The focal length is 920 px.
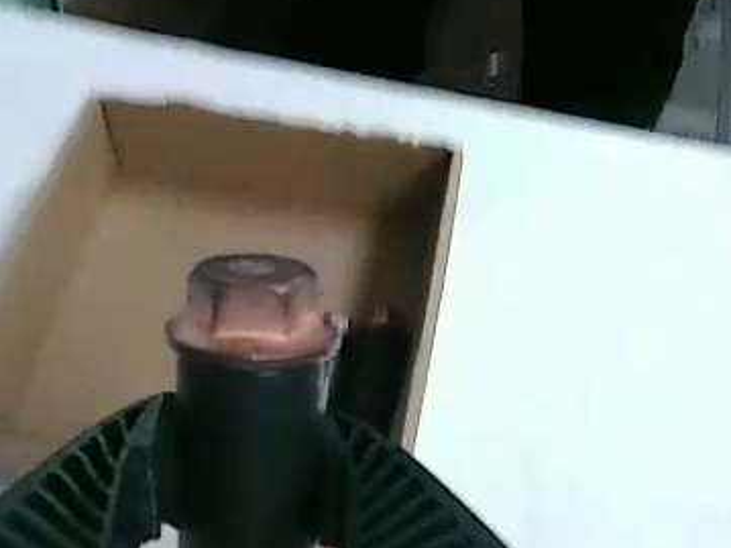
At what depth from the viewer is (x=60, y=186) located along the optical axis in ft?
1.152

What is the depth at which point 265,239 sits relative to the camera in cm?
39.6

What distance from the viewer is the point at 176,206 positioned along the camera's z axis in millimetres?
406

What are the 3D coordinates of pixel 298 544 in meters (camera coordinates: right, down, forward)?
(-0.010, 0.039, 0.130)

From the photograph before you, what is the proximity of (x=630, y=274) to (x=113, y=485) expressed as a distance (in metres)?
0.321

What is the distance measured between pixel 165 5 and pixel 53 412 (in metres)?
1.350

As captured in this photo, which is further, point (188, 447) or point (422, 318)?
point (422, 318)

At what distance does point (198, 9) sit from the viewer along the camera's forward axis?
1.727 meters

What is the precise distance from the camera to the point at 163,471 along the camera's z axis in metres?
0.127

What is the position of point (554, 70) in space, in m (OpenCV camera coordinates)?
(0.214, -0.232, 1.081)

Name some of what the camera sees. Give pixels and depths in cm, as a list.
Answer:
- cardboard box (76,245): 37.4 cm
- copper bolt (253,314): 11.8 cm
- black sleeve (249,510): 12.4 cm

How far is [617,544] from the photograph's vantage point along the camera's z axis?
0.325m

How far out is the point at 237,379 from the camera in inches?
4.64

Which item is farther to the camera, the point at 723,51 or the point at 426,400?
the point at 723,51

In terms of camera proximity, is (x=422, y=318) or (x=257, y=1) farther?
(x=257, y=1)

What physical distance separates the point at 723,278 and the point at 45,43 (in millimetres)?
346

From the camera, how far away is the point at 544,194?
0.423 m

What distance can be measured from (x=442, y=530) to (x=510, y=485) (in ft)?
0.783
